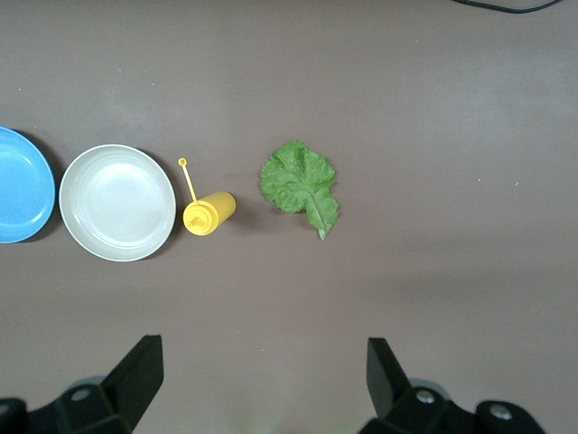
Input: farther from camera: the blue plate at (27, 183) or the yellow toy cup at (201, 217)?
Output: the blue plate
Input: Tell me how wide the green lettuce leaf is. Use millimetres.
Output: ~140 mm
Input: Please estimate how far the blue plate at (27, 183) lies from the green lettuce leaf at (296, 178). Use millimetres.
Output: ~455 mm
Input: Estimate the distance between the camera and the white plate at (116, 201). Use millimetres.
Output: ~602 mm
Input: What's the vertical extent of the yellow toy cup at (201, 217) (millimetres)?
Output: ~150 mm
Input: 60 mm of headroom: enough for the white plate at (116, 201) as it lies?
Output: yes
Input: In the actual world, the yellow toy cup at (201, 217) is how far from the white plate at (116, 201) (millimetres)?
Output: ~239 mm
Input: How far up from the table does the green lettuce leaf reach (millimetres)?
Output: ~25 mm
